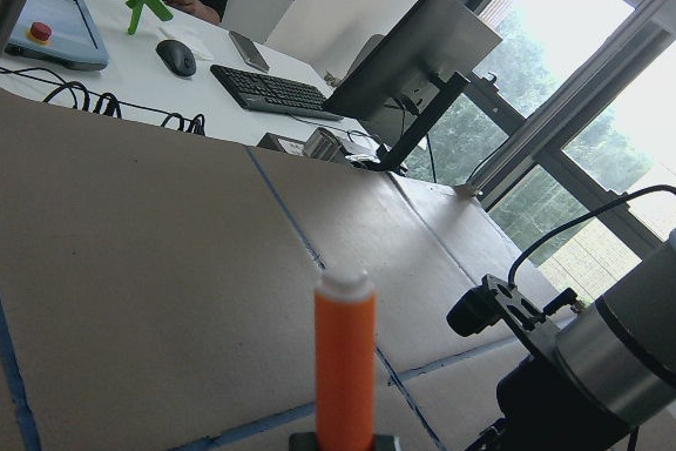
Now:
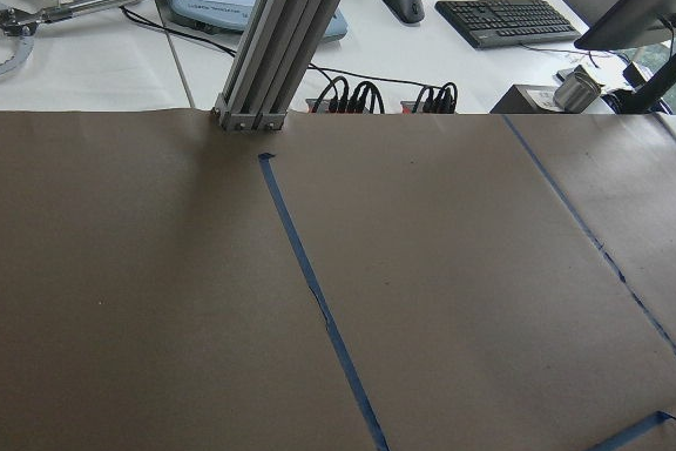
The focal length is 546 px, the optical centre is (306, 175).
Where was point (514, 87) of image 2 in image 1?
[267, 135]
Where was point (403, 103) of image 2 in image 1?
hidden
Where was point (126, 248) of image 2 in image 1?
out of view
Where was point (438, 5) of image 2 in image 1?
[213, 68]
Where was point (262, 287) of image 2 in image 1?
out of view
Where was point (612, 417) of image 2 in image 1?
[297, 392]
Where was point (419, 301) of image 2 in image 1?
[108, 272]
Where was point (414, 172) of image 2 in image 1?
[136, 168]
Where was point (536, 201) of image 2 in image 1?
[261, 213]
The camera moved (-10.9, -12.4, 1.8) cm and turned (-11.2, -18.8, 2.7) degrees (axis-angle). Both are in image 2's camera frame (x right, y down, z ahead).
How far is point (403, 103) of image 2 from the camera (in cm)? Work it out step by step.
Same point in image 1: hidden, so can't triangulate
Depth by eye ≈ 87.3 cm
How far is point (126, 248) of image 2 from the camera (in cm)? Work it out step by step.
Same point in image 1: out of view, so can't triangulate
Depth by eye ≈ 41.9 cm
